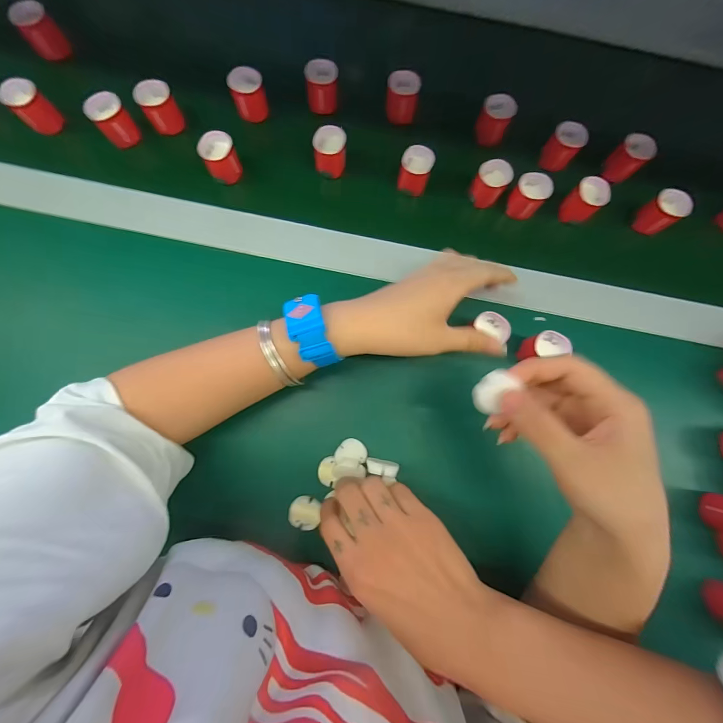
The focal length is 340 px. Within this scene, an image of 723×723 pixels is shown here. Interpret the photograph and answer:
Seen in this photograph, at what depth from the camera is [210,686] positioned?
0.496 ft

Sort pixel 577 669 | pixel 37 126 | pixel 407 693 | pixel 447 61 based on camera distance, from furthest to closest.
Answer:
pixel 447 61, pixel 37 126, pixel 407 693, pixel 577 669

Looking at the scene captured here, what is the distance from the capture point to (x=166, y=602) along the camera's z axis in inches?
6.79

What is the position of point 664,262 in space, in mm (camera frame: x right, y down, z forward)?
(358, -117, 401)

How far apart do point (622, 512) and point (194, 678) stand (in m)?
0.23

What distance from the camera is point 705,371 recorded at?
0.33m

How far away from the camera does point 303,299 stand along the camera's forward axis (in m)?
0.25

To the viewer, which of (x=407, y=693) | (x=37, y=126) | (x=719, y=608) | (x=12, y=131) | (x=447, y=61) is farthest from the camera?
(x=447, y=61)

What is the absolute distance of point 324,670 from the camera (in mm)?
203

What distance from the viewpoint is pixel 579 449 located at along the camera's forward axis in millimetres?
188

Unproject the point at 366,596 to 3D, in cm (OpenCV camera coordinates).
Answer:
(0.3, 14.7, 21.3)

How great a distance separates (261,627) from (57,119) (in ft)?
1.63

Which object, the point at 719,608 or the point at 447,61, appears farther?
the point at 447,61

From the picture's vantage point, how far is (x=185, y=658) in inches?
6.04

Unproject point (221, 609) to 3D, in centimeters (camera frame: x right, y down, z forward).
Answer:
(-7.6, 13.4, 18.4)

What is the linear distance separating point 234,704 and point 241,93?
1.514 feet

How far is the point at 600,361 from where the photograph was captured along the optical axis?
1.324 feet

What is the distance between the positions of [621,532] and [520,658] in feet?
0.29

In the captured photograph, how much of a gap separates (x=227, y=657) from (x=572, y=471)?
201mm

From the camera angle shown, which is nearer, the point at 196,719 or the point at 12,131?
the point at 196,719

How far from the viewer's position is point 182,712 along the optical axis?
138mm

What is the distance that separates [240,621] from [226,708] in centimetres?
3.6
